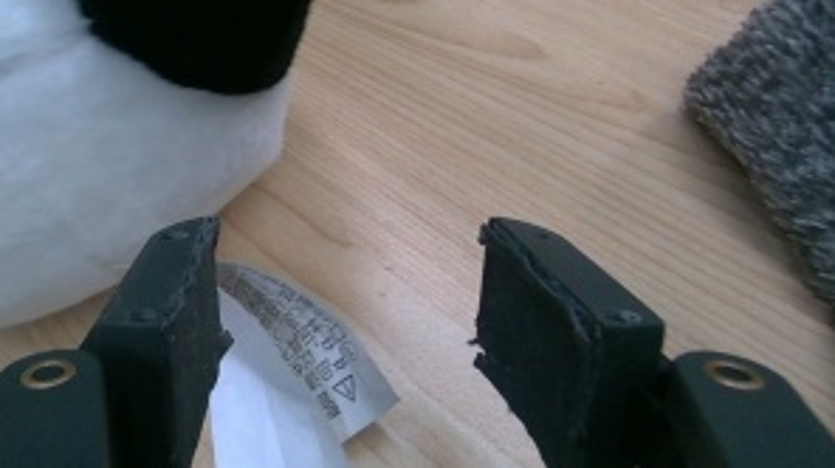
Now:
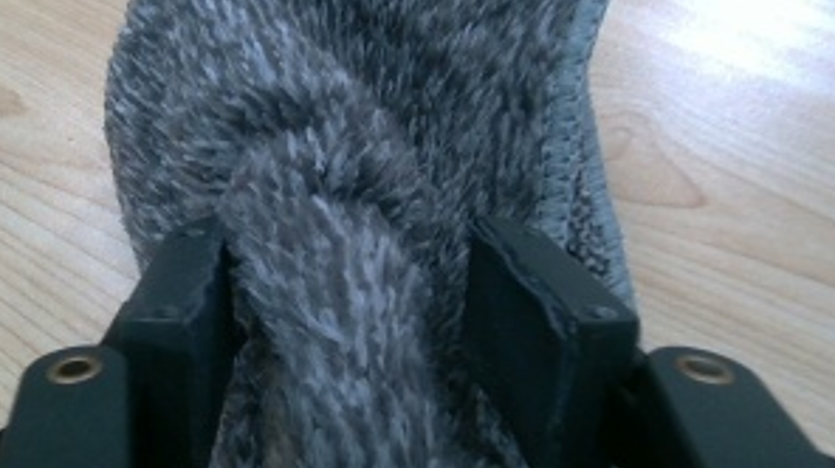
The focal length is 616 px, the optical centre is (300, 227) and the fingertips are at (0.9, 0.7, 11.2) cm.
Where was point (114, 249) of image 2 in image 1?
[674, 173]
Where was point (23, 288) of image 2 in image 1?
[596, 195]
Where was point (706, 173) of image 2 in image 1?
out of view
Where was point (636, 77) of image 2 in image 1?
out of view
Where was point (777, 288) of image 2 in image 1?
out of view
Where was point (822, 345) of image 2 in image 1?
out of view
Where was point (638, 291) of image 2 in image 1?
out of view
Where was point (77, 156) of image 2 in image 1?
[613, 97]
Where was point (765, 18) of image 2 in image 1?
out of view
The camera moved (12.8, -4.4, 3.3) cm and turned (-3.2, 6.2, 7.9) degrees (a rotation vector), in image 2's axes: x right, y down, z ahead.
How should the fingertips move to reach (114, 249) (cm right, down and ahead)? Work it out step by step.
In image 1: (674, 173)
Lens distortion: small
Without the rotation = (674, 173) rotated by (3.2, -6.2, -7.9) degrees = (578, 98)
Shift in x = 578 - 114 = 464 px
Pixels from centre = 578 - 300 = 278 px
Depth = (focal length * move right - pixels from centre * move ahead) / shift = (616 * 12.8 - 278 * 3.3) / 464 = (7884.8 - 917.4) / 464 = 6967.4 / 464 = 15.0 cm
Right of the camera = (x - centre x) * depth / focal length = (114 - 300) * 15.0 / 616 = -4.5 cm
Down from the camera = (y - centre y) * depth / focal length = (249 - 227) * 15.0 / 616 = 0.5 cm
Offset = (right, down, depth) - fingertips = (-4.5, 0.5, 15.0) - (0.9, 0.7, 11.2) = (-5.4, -0.2, 3.8) cm
Is that point where the fingertips would close? no
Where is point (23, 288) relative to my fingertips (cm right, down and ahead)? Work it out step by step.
In image 1: (596, 195)
Lens distortion: small
Without the rotation = (596, 195) rotated by (3.2, -6.2, -7.9) degrees = (510, 128)
Shift in x = 510 - 23 = 487 px
Pixels from centre = 510 - 300 = 210 px
Depth = (focal length * move right - pixels from centre * move ahead) / shift = (616 * 12.8 - 210 * 3.3) / 487 = (7884.8 - 693) / 487 = 7191.8 / 487 = 14.8 cm
Right of the camera = (x - centre x) * depth / focal length = (23 - 300) * 14.8 / 616 = -6.7 cm
Down from the camera = (y - centre y) * depth / focal length = (288 - 227) * 14.8 / 616 = 1.5 cm
Offset = (right, down, depth) - fingertips = (-6.7, 1.5, 14.8) - (0.9, 0.7, 11.2) = (-7.6, 0.8, 3.6) cm
Is that point where the fingertips would close? no
